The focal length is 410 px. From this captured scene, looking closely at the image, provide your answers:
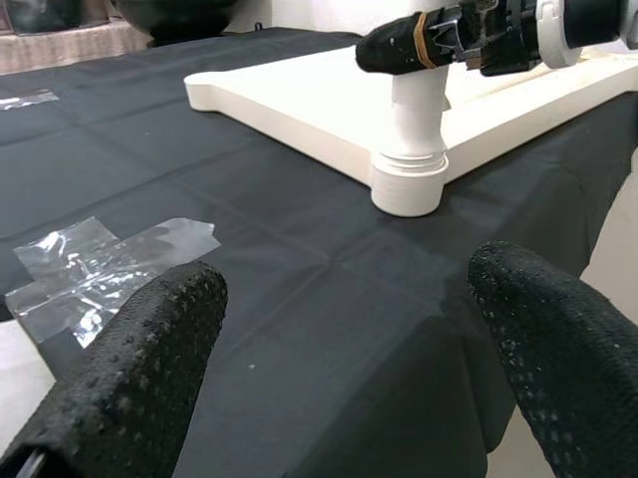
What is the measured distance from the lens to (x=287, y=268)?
0.246m

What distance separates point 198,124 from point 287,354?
13.32 inches

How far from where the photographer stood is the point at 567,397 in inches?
2.70

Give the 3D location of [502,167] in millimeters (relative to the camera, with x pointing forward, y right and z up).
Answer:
(349, 154, 61)

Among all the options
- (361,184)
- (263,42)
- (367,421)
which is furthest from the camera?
(263,42)

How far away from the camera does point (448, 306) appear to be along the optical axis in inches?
8.48

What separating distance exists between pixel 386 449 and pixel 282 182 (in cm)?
22.1

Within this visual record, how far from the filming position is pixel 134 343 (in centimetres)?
6.4

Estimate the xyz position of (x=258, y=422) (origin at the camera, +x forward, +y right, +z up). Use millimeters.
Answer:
(164, -26, -74)

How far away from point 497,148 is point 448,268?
161 millimetres

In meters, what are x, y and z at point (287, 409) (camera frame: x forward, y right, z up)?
(0.168, -0.014, -0.071)

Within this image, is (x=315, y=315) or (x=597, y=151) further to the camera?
(x=597, y=151)

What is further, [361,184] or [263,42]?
[263,42]

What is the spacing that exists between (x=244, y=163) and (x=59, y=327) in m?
0.207

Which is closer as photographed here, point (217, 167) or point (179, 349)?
point (179, 349)

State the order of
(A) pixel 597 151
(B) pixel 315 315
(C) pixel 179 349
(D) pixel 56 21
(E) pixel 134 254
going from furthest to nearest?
(D) pixel 56 21 > (A) pixel 597 151 > (E) pixel 134 254 > (B) pixel 315 315 > (C) pixel 179 349

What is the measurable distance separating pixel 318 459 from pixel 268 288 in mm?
98

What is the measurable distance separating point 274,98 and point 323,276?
0.261 meters

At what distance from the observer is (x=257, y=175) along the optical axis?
1.152 feet

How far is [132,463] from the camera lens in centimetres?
5.9

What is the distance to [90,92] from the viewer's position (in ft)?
1.848

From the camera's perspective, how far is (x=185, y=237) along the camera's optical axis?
275mm

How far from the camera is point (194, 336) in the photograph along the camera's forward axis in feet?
0.263
